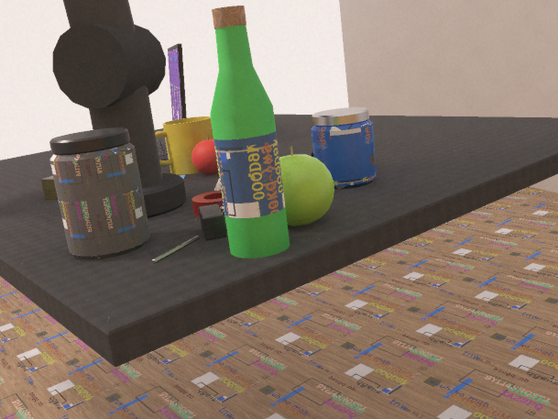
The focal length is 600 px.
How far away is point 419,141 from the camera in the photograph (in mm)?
1074

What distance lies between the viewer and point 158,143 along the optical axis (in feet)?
4.510

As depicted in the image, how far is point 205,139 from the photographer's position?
40.72 inches

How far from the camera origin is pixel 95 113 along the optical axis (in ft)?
2.520

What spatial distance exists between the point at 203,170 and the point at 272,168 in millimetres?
438

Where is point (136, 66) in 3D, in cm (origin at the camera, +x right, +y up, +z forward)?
(-17.6, 17.6, 74.0)

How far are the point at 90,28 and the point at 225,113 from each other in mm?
277

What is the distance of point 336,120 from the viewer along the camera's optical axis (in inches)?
30.48

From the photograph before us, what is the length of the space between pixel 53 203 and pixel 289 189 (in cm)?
48.0

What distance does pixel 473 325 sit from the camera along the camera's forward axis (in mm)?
2120

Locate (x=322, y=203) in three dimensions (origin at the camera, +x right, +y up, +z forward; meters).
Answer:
(0.045, 0.006, 0.635)

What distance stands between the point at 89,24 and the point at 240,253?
0.349m

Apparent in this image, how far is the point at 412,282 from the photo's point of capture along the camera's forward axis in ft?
8.345

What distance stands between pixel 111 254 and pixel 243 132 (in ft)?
0.659

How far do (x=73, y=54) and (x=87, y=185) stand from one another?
0.214 m

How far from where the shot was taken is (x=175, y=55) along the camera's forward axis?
1.185 metres

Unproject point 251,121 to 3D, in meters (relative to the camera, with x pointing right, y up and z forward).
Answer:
(-0.025, 0.080, 0.545)

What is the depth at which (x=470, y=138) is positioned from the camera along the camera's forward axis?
1.040 m
